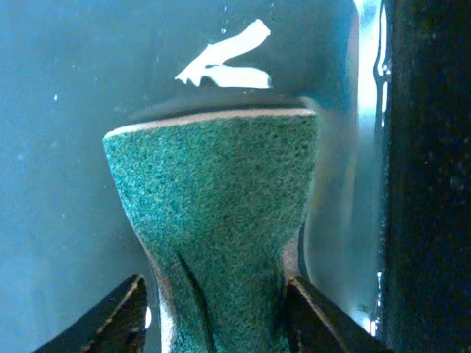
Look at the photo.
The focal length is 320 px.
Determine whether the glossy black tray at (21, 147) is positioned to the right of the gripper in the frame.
no

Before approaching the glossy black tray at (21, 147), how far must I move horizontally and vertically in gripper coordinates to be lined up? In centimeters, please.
6.5 cm to the left / 3.6 cm up

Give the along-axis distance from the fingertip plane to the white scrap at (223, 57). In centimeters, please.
~3.4 cm

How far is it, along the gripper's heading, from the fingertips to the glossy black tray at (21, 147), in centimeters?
~2.7 cm

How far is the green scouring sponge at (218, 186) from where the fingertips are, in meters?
~0.036 m

